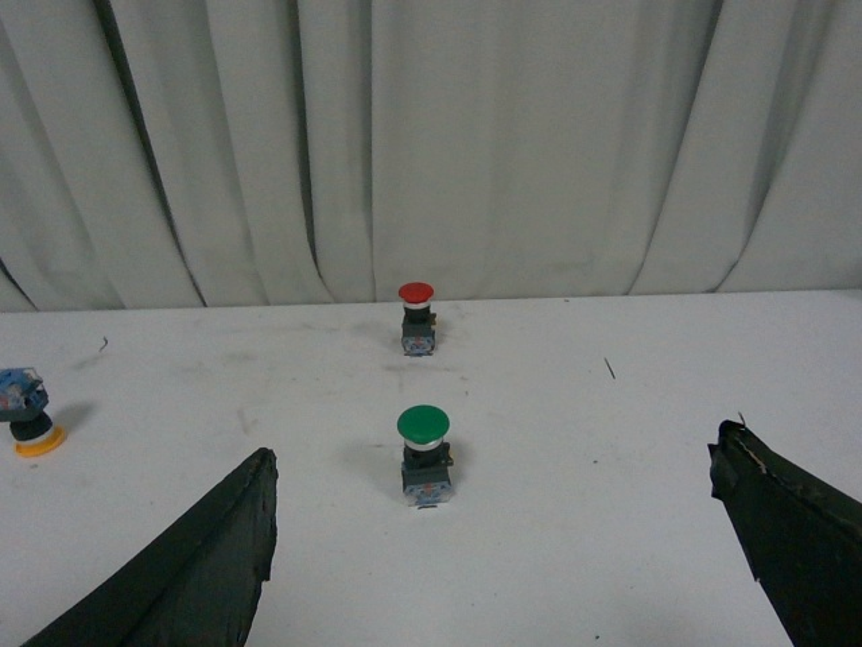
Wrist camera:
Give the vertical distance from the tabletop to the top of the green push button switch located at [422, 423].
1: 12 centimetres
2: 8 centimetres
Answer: 2
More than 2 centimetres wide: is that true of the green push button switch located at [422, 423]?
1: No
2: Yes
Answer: 2
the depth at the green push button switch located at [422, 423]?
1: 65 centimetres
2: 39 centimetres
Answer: 2
